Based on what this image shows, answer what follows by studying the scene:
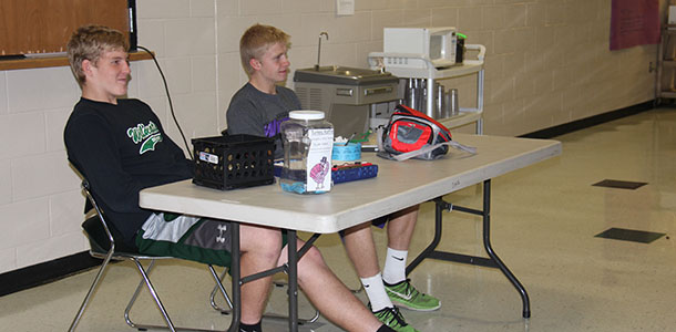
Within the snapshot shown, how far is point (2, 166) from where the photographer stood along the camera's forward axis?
3.37 meters

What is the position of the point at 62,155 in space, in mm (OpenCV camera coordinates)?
(-1193, -46, 3613)

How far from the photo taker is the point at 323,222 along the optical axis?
192 cm

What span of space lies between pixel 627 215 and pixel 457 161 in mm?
2394

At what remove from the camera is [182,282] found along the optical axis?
3625 mm

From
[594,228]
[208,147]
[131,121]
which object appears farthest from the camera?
[594,228]

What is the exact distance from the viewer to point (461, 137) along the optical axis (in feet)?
10.3

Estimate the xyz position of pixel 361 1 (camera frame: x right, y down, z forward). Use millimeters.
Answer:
(146, -1008, 5109)

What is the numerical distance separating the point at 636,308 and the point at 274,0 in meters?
2.41

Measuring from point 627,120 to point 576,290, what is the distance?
5.71 m

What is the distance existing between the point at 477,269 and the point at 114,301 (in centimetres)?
159

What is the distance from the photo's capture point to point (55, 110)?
3.55 meters

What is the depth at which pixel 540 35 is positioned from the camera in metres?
7.26

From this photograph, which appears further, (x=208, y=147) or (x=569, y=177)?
(x=569, y=177)

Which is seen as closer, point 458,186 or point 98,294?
point 458,186

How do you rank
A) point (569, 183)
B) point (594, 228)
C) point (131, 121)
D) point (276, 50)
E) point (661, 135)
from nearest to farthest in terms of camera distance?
point (131, 121) → point (276, 50) → point (594, 228) → point (569, 183) → point (661, 135)

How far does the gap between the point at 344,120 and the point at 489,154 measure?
1816 millimetres

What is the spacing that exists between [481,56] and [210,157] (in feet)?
11.3

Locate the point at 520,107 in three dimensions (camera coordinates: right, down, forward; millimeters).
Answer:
(1549, -494, 7086)

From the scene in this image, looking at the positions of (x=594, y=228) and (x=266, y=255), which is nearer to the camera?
(x=266, y=255)

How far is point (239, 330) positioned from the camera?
2.53m

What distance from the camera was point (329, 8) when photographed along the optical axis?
4859 millimetres

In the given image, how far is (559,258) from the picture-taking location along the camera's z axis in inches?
154
